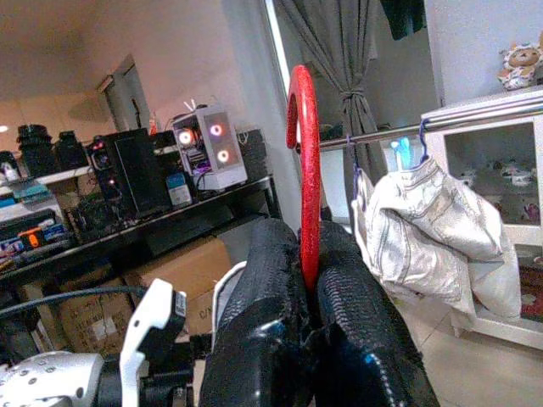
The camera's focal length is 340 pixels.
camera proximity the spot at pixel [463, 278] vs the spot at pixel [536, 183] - the spot at pixel [463, 278]
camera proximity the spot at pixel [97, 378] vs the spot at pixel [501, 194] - the spot at pixel [97, 378]
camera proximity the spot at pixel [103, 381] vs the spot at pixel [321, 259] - the spot at pixel [321, 259]
